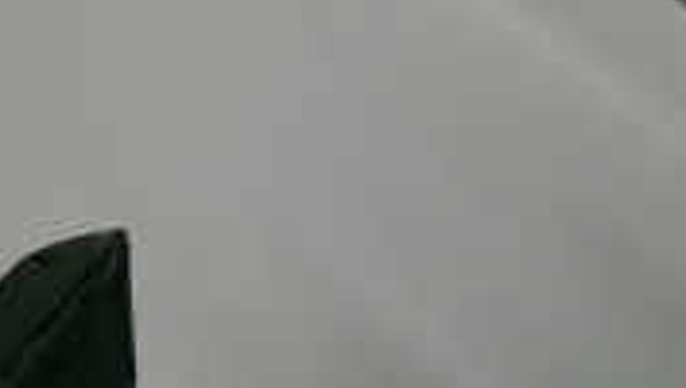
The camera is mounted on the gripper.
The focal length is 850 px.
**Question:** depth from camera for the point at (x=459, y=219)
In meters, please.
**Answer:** 0.213 meters

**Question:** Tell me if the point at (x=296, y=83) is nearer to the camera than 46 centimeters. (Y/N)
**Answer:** Y

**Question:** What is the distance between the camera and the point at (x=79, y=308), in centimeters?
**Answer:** 8.0 centimeters

